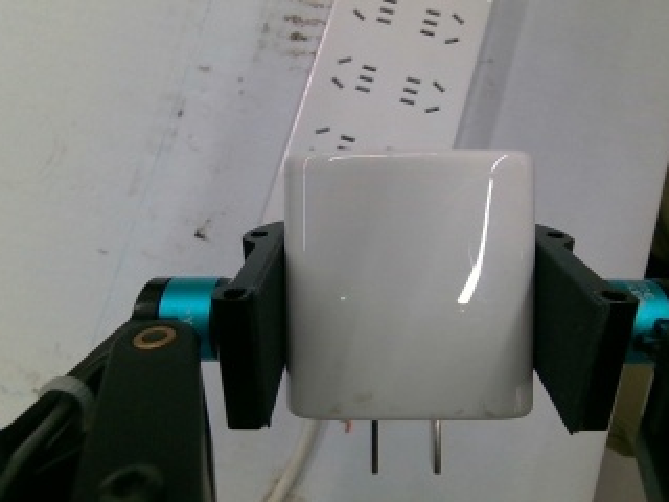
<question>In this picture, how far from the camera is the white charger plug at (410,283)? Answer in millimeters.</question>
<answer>Somewhere near 90 mm.</answer>
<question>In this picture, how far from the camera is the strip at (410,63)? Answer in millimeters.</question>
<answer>Somewhere near 247 mm.</answer>
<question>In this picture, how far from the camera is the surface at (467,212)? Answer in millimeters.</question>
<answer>Somewhere near 90 mm.</answer>
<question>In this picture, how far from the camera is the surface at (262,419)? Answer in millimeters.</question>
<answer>Somewhere near 82 mm.</answer>
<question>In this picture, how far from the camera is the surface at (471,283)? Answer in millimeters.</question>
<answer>Somewhere near 89 mm.</answer>
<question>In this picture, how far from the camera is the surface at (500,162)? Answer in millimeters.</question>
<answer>Somewhere near 90 mm.</answer>
